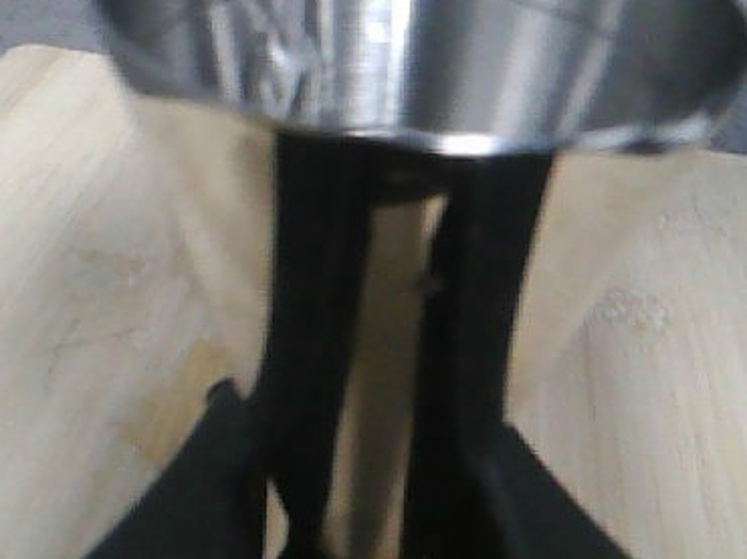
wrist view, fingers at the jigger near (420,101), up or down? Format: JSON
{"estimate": "up"}
